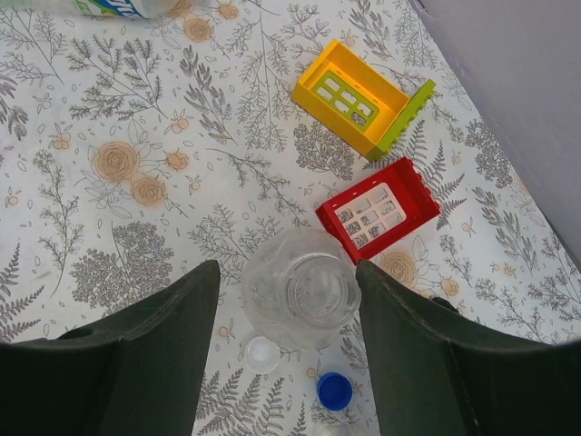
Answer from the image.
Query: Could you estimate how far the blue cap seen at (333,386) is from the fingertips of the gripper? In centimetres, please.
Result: 21.3
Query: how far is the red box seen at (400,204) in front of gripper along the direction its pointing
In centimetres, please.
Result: 16.5
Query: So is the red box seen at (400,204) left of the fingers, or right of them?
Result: right
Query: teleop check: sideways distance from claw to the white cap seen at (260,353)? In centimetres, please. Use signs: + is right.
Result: -2.6
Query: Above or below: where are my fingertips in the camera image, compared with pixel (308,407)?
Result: above
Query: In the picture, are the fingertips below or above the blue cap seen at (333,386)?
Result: above
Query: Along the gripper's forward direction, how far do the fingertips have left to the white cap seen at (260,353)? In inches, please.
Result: 1.3
